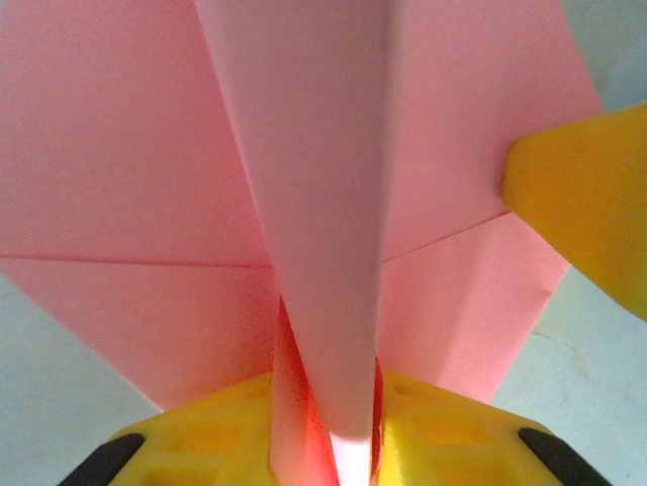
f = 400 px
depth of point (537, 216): 7.9 centimetres
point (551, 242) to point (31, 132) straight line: 10.4 centimetres
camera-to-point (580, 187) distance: 6.9 centimetres
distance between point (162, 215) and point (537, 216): 7.8 centimetres
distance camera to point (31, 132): 7.8 centimetres
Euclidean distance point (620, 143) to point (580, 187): 1.0 centimetres
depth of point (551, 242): 7.5 centimetres
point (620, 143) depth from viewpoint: 6.1 centimetres
